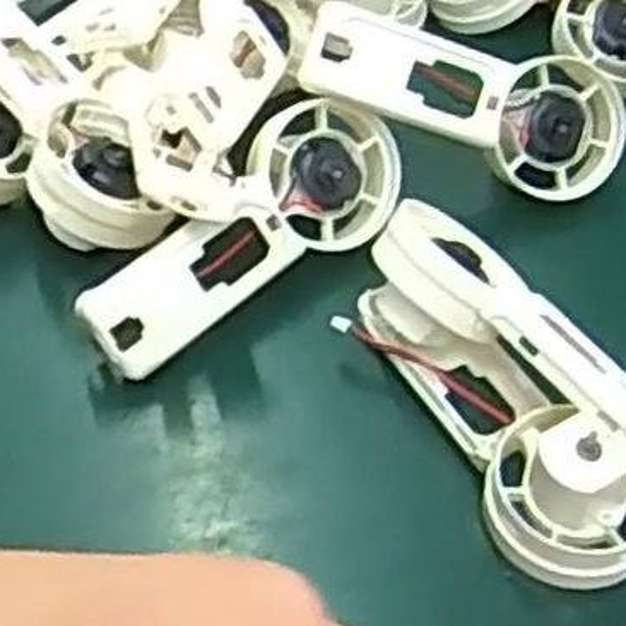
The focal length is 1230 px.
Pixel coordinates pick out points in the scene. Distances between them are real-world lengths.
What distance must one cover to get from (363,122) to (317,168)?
0.019 m

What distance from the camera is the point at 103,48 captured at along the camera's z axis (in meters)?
0.334

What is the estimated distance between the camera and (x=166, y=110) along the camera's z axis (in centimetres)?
31.0

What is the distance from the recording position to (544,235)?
1.090 feet

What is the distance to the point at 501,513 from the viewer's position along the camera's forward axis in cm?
27.2

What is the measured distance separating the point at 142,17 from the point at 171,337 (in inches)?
3.61

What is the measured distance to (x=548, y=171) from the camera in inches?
13.52

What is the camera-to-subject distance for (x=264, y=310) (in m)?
0.313

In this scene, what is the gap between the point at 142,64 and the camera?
33.1 centimetres

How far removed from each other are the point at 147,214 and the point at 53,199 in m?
0.023

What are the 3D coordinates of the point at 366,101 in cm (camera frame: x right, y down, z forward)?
(1.4, -5.6, 32.3)

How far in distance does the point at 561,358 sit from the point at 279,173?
9.3 centimetres

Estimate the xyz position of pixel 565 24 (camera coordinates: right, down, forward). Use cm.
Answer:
(7.8, -8.9, 37.2)

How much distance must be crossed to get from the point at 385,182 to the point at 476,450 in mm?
86

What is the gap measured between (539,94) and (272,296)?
0.096 m

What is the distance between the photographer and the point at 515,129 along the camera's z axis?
0.339 metres

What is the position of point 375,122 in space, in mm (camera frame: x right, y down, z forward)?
(17, -52, 331)

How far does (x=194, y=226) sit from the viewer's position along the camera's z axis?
1.004 ft
